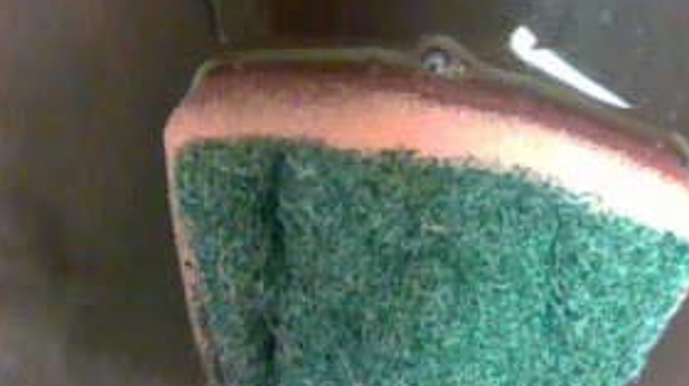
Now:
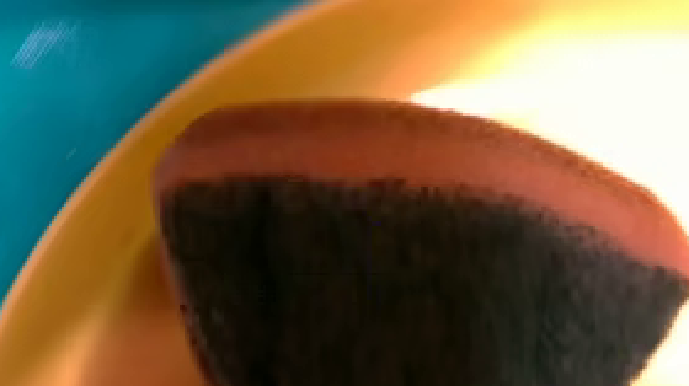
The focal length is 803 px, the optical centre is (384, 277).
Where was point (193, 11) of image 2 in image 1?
out of view
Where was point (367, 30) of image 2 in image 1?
out of view
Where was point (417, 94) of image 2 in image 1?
out of view
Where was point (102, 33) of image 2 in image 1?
out of view
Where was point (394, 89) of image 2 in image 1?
out of view
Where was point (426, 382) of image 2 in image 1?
moved
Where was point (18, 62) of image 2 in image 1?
out of view
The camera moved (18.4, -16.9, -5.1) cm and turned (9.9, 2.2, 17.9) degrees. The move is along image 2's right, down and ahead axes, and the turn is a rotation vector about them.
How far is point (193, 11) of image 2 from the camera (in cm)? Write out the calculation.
Match in image 1: out of view, so can't triangulate
Estimated depth ≈ 12.3 cm
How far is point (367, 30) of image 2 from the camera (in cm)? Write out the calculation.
Match in image 1: out of view, so can't triangulate
Estimated depth ≈ 12.2 cm
